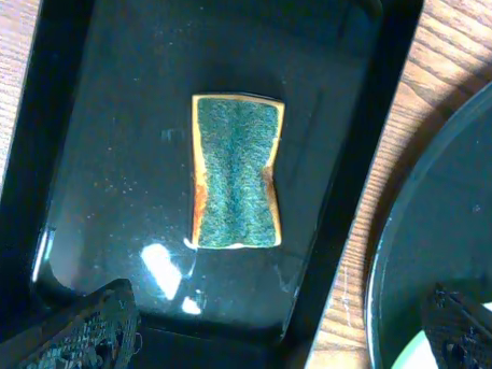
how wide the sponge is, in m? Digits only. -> 0.049
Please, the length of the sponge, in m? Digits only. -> 0.095
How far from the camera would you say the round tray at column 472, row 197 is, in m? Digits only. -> 0.254
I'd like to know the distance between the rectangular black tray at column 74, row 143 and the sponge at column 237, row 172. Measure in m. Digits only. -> 0.103
